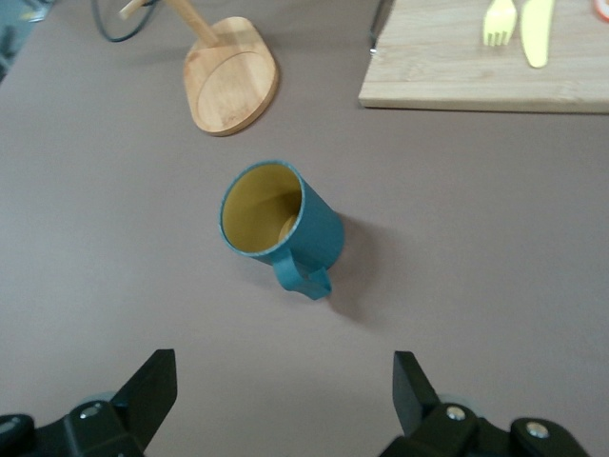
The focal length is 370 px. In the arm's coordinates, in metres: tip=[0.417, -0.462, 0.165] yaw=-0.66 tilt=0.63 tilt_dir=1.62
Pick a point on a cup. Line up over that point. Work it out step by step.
Cup: at (318, 236)
Going straight down, the gripper lands at: (382, 372)
Error right in the picture ≈ -0.031 m
Error up in the picture ≈ 0.107 m
Picture right, in the arm's axes = (cos(yaw), sin(yaw)) = (cos(-0.66), sin(-0.66)) = (0.790, -0.613)
Picture up, in the arm's axes = (-sin(yaw), cos(yaw)) = (0.613, 0.790)
Move = error right × picture right + error up × picture up = -0.031 × (0.790, -0.613) + 0.107 × (0.613, 0.790) = (0.041, 0.104) m
Goal = tip + move = (0.417, -0.462) + (0.041, 0.104) = (0.458, -0.358) m
Length of the move = √(0.041² + 0.104²) = 0.112 m
Lined up before moving (within 0.02 m)? 0.112 ≥ 0.02, so no
